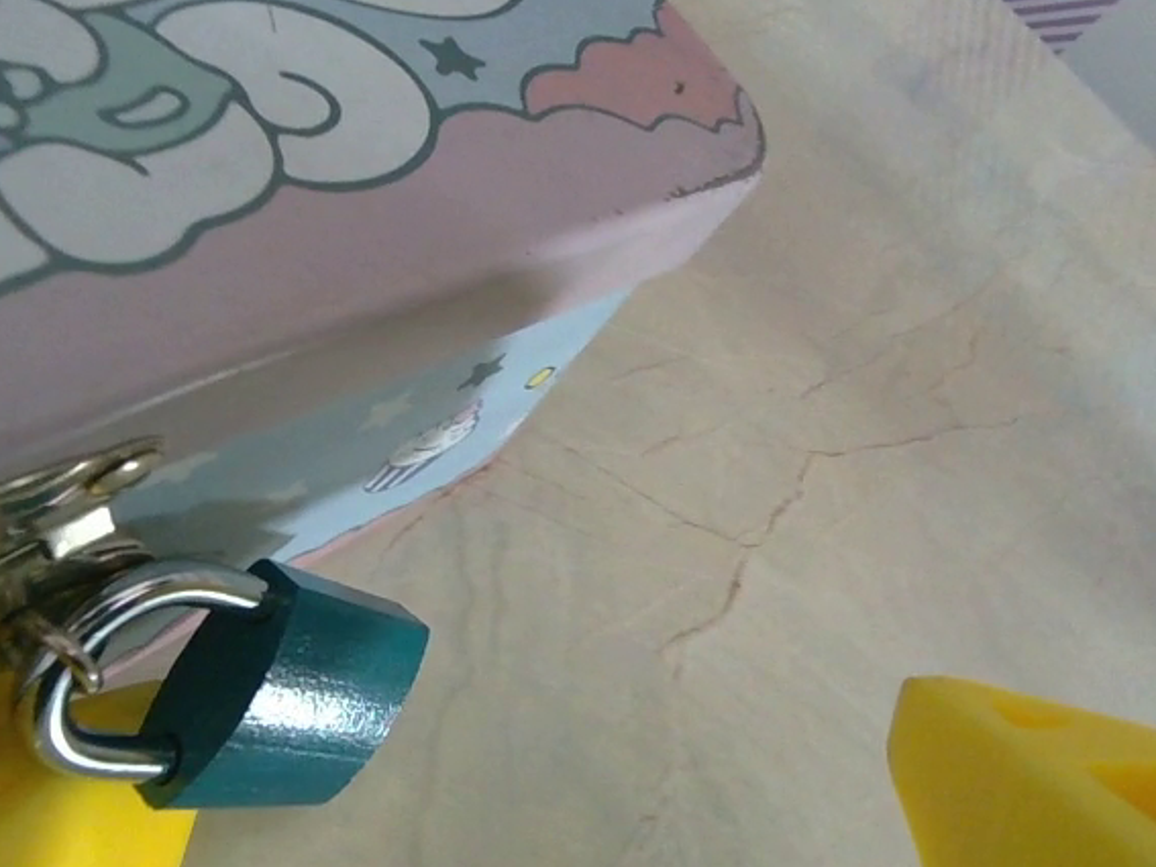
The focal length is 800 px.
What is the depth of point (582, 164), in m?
0.077
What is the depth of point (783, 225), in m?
0.227
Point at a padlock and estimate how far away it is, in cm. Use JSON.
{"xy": [288, 684], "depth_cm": 7.5}
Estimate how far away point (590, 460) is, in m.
0.153
